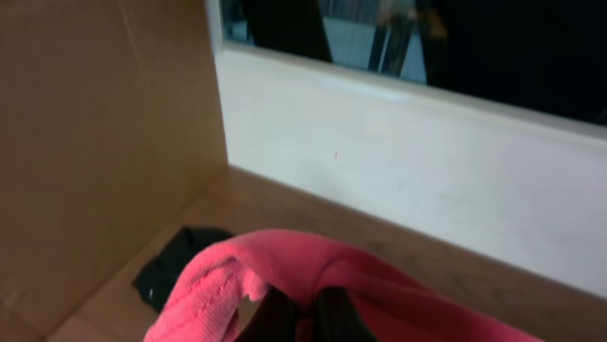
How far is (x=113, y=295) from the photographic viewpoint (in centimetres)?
66.1

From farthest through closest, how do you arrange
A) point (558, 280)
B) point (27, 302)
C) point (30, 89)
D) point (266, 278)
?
1. point (558, 280)
2. point (27, 302)
3. point (30, 89)
4. point (266, 278)

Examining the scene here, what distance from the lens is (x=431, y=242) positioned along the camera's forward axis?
32.48 inches

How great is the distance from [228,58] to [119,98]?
0.289 m

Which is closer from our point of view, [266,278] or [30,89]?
[266,278]

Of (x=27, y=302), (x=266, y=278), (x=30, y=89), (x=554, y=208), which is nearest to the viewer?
(x=266, y=278)

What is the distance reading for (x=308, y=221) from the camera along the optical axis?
856 millimetres

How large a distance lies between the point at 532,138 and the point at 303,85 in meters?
0.485

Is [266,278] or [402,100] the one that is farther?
[402,100]

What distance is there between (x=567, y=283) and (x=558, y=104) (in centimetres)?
44.8

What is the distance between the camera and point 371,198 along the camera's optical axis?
83.9 cm

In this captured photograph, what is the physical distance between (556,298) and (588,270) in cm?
9.5

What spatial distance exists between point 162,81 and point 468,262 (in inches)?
33.61

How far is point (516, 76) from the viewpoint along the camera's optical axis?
59.2cm

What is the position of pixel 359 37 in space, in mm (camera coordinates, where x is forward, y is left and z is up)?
(670, -118, 292)

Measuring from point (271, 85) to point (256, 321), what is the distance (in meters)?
0.755

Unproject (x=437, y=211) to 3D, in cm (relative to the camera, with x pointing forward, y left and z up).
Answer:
(77.4, -33.2, -9.9)

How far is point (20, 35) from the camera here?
42.6 cm

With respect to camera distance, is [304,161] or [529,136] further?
[304,161]

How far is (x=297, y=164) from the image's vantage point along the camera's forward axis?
34.82 inches

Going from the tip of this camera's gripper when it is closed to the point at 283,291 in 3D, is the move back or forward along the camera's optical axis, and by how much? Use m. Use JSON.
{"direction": "back", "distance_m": 0.021}

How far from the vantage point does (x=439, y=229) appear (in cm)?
80.2

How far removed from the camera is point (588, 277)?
703mm

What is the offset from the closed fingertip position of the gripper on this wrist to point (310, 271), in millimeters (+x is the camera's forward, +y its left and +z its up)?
(-6, -2, 5)

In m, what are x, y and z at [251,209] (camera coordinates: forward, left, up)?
(0.878, 0.154, -0.107)

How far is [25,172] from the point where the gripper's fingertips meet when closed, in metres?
0.584

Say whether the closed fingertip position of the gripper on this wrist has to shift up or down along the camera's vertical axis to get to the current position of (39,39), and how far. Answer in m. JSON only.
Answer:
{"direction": "up", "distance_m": 0.227}
